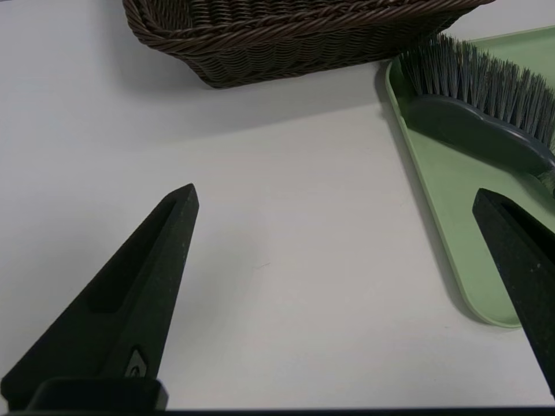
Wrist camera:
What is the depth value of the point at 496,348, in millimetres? 272 millimetres
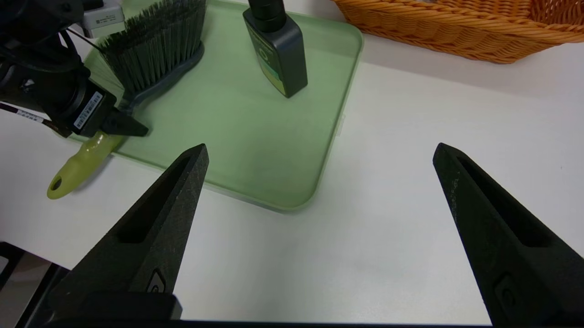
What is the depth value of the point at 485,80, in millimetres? 368 millimetres
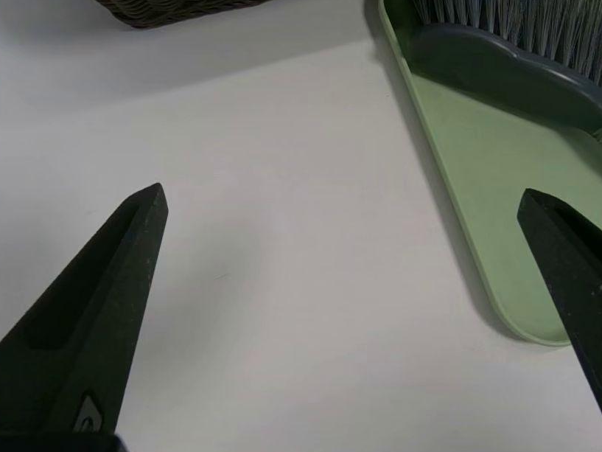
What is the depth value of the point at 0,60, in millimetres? 314 millimetres
